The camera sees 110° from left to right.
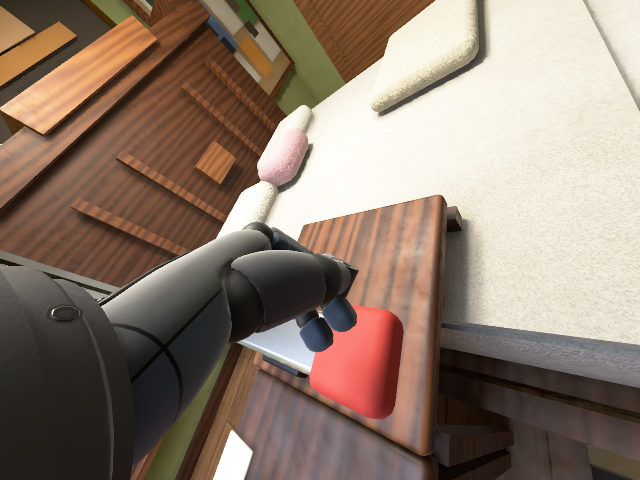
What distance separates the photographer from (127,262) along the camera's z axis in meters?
1.171

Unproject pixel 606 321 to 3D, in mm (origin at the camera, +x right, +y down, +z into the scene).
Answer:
(407, 116, 319)

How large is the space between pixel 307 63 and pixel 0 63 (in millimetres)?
2437

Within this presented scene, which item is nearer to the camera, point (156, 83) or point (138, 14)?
point (156, 83)

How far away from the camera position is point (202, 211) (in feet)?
4.708

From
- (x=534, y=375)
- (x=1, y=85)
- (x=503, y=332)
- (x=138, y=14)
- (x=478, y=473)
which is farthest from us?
(x=138, y=14)

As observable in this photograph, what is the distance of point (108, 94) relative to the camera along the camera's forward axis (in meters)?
1.156

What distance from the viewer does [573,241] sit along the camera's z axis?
1.261ft

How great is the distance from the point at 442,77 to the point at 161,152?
1.484 m

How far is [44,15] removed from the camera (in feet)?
4.145

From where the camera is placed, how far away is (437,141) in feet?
2.342

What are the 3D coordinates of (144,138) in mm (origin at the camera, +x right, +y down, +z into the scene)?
(-999, -578, 1280)

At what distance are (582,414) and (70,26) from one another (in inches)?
107.73

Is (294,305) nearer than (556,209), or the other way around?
(294,305)

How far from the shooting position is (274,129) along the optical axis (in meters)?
1.887

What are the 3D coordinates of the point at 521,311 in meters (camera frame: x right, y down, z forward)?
(0.343, 0.122, 0.383)

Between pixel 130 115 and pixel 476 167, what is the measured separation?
1.675 metres

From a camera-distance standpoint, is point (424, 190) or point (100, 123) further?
point (100, 123)

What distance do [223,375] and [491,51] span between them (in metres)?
2.394

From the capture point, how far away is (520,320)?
1.240ft

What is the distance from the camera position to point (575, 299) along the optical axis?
0.349m

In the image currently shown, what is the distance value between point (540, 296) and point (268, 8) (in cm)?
327.5

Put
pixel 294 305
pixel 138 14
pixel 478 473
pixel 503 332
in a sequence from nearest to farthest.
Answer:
pixel 294 305, pixel 503 332, pixel 478 473, pixel 138 14
